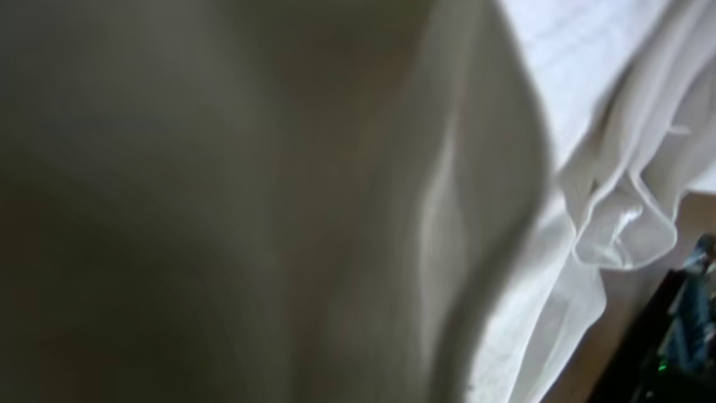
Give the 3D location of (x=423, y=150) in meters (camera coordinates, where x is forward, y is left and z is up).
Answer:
(0.175, -0.029, 0.023)

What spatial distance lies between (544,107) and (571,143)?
0.048 metres

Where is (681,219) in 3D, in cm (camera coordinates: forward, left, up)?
(50.3, -41.1, -2.3)

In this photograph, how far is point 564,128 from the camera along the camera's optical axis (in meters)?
0.253

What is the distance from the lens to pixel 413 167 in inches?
6.79

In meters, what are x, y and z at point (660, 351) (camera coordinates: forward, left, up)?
(0.449, -0.342, -0.169)

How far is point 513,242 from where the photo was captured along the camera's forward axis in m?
0.237

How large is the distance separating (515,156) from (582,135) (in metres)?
0.083

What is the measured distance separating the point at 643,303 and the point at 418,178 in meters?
0.457

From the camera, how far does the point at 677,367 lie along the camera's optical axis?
441 millimetres

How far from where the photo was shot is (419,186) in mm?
179

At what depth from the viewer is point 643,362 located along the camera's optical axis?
444mm

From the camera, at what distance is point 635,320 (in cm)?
46.3

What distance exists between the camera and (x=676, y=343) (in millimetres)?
464

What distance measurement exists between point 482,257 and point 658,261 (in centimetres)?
37.9

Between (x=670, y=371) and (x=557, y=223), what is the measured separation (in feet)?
1.069

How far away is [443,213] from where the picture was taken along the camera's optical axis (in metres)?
0.195
